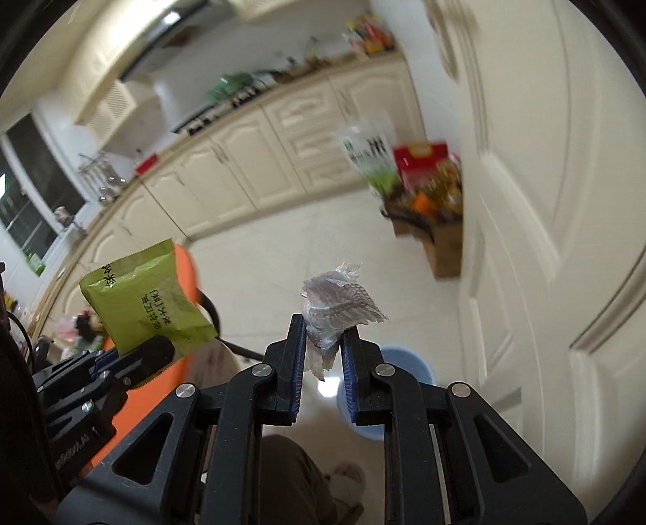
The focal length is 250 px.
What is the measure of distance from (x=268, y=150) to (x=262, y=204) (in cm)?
42.3

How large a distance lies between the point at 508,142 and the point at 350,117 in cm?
114.0

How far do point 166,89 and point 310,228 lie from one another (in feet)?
5.741

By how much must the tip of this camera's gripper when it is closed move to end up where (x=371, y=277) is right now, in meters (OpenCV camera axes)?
(0.224, 0.035, 0.948)

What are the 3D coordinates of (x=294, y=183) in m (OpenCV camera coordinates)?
(-0.160, -0.491, 1.531)

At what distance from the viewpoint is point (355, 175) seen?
1.441m

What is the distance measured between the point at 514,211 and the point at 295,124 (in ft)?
4.140

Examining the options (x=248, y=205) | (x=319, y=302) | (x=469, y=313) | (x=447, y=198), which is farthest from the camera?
(x=248, y=205)

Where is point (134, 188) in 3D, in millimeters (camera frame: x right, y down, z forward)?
(-1450, -568, 1488)

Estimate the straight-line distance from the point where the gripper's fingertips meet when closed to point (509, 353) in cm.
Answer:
36.4

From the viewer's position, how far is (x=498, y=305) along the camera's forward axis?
1.195ft

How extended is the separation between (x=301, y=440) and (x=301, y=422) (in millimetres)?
72

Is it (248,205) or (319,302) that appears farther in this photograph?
(248,205)

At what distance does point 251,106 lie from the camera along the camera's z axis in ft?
3.801

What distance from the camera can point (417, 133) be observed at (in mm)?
1168

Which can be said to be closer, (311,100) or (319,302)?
(319,302)

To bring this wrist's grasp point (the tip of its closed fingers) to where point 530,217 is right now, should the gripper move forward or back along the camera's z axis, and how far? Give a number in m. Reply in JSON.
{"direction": "forward", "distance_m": 0.075}

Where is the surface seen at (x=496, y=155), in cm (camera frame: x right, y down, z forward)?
(24.9, -15.0, 26.3)

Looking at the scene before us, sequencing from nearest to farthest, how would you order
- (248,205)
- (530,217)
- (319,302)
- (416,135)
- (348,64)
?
(319,302), (530,217), (348,64), (416,135), (248,205)

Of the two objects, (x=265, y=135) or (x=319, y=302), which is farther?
(x=265, y=135)

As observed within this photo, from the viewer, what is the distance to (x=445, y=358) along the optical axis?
72.8 centimetres

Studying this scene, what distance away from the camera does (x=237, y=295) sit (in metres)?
1.318

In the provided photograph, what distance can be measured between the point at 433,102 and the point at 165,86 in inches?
79.50

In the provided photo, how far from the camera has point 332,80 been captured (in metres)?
1.022

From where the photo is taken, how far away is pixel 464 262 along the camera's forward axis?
0.636 metres

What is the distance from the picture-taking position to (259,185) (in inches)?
61.24

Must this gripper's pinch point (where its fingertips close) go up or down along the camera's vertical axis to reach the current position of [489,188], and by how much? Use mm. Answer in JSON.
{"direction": "up", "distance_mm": 153}
